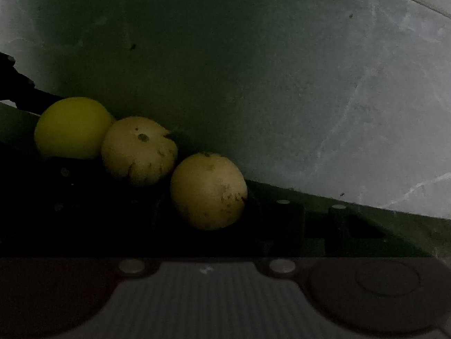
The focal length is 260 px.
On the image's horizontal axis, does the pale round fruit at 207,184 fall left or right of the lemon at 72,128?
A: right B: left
A
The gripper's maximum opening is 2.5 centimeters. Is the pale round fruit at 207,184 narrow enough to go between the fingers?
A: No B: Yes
A
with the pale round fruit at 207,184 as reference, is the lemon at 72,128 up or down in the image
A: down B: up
B
